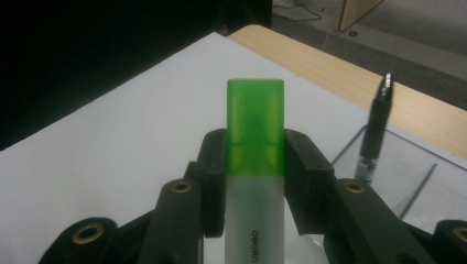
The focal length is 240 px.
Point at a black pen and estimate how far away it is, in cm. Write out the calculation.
Location: (371, 143)
Edge pixels: (366, 125), (384, 129)
Size in the image = sqrt((384 - 366)**2 + (129 - 125)**2) = 18 px
Real size ~ 1.1 cm
Distance from the camera = focal length * real size / size in the image = 240 * 1.1 / 18 = 14.7 cm
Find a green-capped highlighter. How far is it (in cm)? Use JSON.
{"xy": [254, 96], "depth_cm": 8.2}
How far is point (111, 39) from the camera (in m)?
0.92
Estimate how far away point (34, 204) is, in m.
0.27
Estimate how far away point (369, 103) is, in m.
0.33
